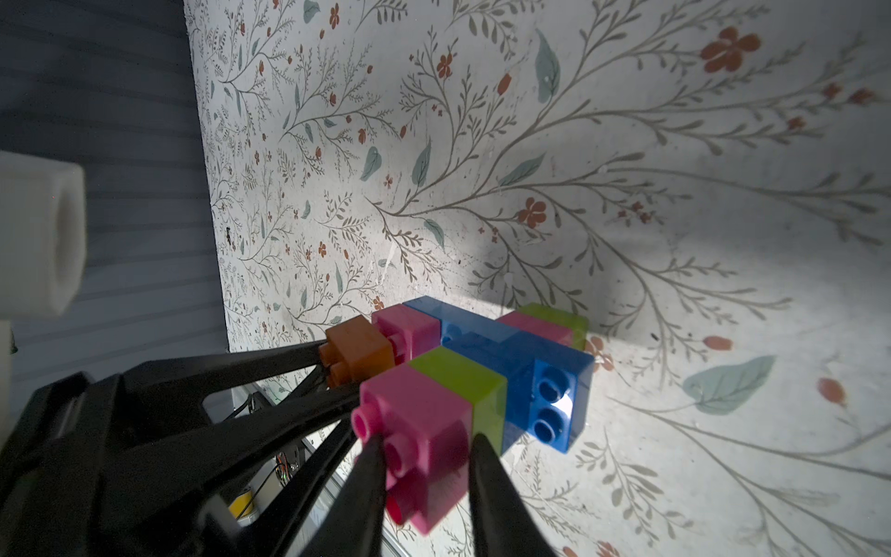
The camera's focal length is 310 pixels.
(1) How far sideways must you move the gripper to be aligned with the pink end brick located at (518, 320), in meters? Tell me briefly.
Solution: 0.041 metres to the right, roughly.
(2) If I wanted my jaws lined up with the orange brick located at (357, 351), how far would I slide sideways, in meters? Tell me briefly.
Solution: It's 0.033 metres to the left.
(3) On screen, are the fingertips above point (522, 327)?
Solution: No.
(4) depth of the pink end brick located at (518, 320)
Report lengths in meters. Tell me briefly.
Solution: It's about 0.155 metres away.
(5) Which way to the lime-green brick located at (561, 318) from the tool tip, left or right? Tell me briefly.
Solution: Right, that's it.
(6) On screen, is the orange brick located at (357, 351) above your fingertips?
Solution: Yes.
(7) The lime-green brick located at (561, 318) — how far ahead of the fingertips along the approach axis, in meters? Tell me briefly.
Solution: Around 0.072 metres to go.
